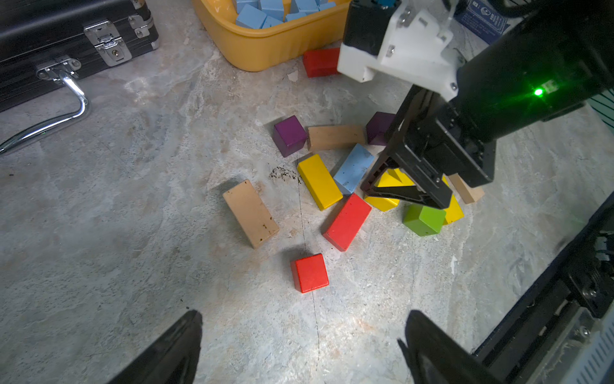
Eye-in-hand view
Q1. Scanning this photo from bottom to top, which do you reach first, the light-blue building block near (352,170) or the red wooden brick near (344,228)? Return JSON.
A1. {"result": "the red wooden brick"}

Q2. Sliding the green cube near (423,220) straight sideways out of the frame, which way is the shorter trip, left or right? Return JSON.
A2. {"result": "right"}

